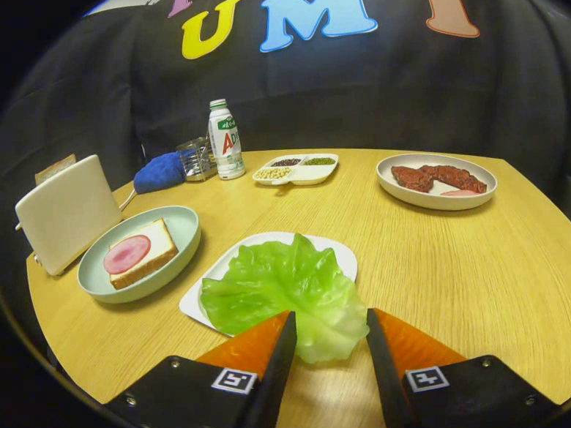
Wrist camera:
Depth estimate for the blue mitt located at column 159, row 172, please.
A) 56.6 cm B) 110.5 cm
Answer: A)
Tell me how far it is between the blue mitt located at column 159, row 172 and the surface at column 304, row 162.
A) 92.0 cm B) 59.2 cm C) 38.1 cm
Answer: C)
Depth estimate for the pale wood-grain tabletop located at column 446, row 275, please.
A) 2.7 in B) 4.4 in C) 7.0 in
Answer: C)
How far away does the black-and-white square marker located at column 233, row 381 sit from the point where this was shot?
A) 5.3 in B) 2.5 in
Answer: B)
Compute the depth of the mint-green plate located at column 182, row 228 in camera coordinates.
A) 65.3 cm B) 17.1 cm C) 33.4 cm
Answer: C)
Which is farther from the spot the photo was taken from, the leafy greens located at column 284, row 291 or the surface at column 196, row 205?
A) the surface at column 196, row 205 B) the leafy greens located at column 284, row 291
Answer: A)
